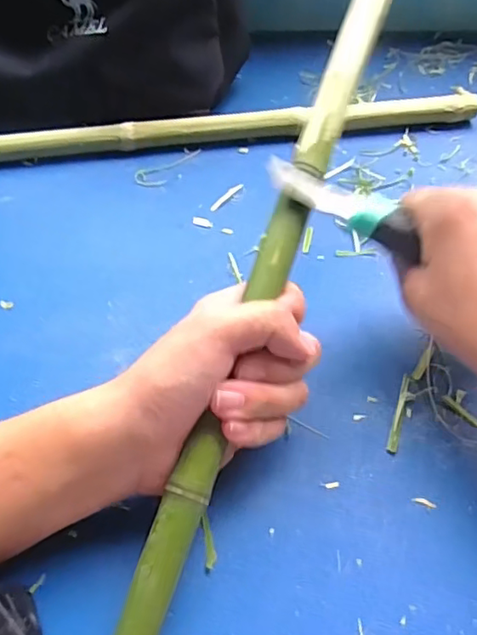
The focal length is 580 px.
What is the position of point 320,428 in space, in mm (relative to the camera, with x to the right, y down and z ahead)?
(49, 66, 334)

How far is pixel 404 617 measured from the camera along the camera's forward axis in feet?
0.87

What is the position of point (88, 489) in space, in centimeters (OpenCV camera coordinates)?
(-7.1, 8.2, 26.9)

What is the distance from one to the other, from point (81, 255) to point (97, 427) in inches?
7.72

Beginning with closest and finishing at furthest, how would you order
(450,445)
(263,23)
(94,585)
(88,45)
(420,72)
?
(94,585), (450,445), (88,45), (420,72), (263,23)

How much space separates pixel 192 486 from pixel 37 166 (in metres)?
0.35

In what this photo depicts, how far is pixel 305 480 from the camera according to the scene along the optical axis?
1.029 feet

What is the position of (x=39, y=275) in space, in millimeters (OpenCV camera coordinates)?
(-141, -28, 419)

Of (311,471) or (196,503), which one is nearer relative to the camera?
(196,503)

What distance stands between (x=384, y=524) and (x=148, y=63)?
40.1cm

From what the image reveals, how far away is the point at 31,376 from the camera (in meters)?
0.37

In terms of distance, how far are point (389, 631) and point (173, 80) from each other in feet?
1.45

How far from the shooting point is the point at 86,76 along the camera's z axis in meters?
0.50

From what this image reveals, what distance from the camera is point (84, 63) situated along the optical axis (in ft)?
1.60

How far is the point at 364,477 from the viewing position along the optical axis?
313 mm

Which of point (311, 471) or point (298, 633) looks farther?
point (311, 471)

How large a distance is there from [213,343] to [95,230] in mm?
216

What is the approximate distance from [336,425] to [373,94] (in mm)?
350

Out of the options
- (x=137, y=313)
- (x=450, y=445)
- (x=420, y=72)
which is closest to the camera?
(x=450, y=445)

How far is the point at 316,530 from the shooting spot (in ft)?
0.97

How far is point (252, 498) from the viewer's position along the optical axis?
12.09 inches

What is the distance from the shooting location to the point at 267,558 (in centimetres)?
28.7

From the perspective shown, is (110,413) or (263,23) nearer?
(110,413)
